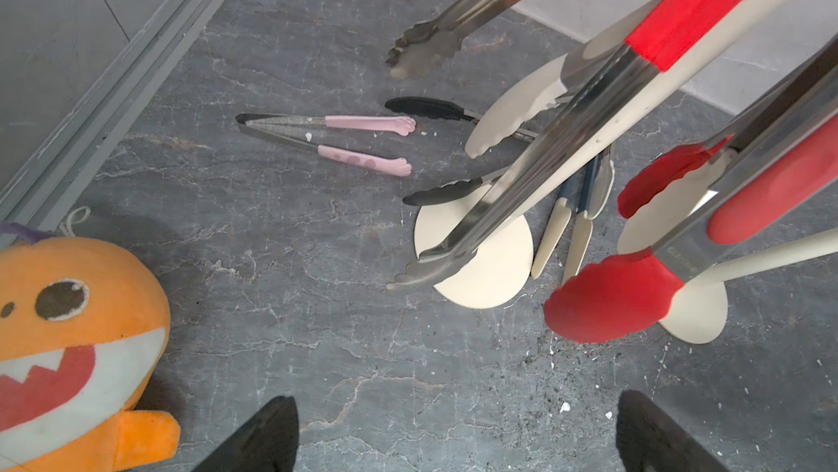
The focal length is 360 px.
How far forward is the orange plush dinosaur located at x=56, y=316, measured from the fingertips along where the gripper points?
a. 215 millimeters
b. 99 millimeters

b.

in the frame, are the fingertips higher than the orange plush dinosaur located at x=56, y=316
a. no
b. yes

a.

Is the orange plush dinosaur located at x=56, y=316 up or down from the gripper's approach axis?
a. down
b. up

a.

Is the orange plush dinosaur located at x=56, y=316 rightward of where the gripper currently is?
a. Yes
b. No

b.

